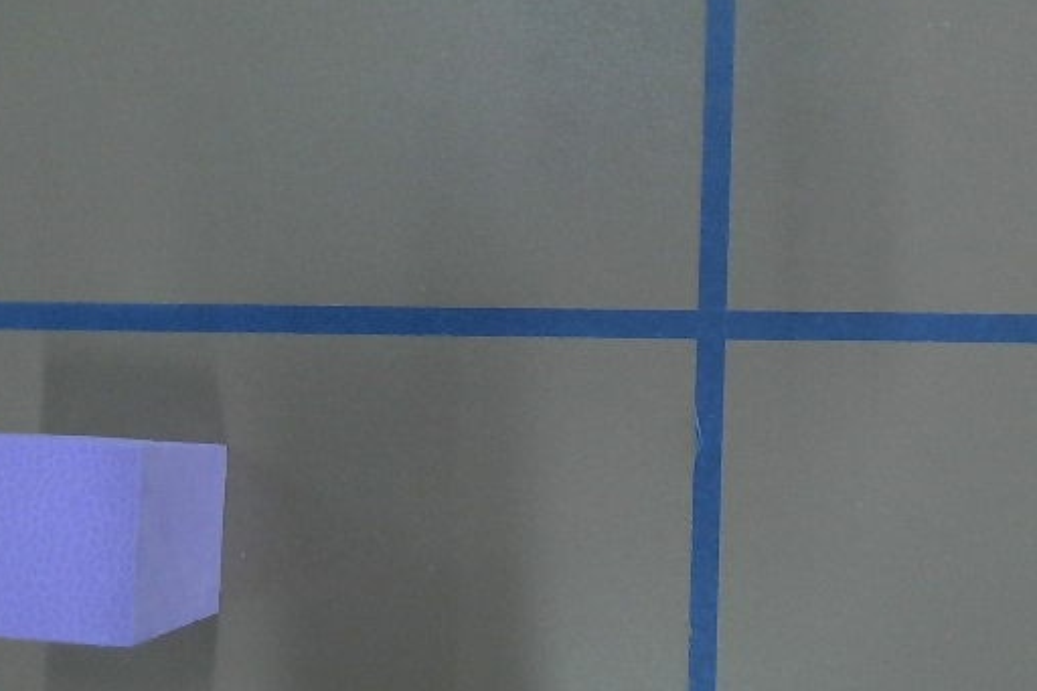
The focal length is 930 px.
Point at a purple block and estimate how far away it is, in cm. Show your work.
Pixel: (82, 538)
Edge pixels: (76, 642), (87, 439)
Apparent size = sqrt((87 - 76)^2 + (642 - 439)^2) = 203 px
True size ≈ 6.0 cm
Depth = focal length * true size / apparent size = 930 * 6.0 / 203 = 27.5 cm
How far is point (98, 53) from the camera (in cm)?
33.2
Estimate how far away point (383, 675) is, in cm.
33.7
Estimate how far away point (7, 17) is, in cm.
33.3
